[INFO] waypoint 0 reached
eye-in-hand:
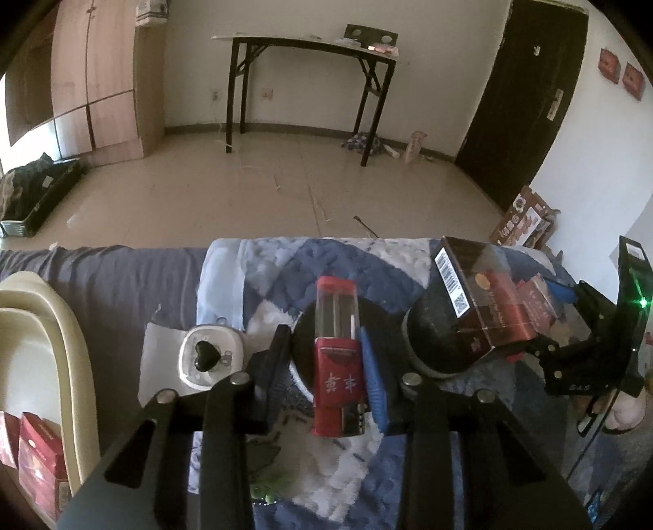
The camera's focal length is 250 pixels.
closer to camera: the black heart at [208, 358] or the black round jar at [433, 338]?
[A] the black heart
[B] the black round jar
A

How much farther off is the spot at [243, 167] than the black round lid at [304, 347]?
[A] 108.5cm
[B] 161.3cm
A

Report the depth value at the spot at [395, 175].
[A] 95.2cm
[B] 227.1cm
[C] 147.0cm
C

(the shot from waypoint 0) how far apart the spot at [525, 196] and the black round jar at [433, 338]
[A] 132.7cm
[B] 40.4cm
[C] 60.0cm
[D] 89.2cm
A

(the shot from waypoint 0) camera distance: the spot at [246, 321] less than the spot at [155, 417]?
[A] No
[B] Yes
A

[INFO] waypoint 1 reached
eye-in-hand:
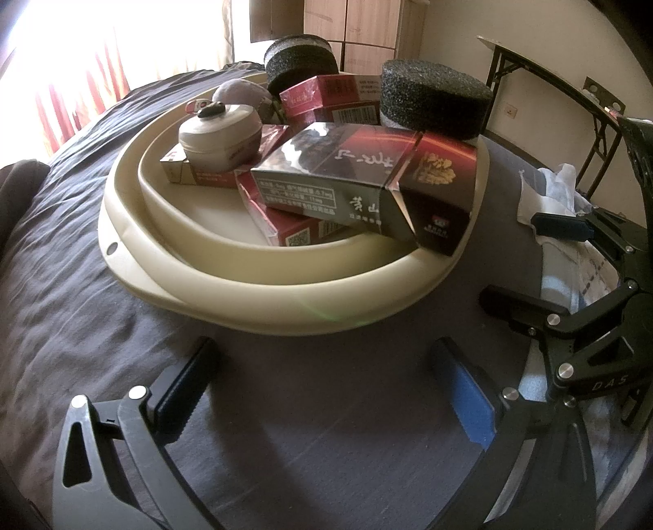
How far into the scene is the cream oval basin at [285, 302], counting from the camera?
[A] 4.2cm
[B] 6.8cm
B

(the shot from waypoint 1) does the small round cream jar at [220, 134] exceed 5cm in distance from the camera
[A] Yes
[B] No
A

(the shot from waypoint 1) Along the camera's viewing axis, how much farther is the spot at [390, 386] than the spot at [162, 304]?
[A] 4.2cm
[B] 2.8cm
B

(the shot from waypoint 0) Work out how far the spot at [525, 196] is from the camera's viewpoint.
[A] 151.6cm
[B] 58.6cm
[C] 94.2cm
C

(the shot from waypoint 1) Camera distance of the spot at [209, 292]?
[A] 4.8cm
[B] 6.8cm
B

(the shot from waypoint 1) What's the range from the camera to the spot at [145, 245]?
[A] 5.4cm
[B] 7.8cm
B

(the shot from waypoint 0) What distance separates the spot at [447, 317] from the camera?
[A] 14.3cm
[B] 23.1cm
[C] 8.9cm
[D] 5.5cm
A

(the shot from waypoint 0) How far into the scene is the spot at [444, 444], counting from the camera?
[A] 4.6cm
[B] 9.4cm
A

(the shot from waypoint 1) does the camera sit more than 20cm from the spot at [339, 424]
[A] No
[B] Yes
A

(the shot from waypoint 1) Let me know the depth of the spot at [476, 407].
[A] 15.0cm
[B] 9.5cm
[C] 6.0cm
C

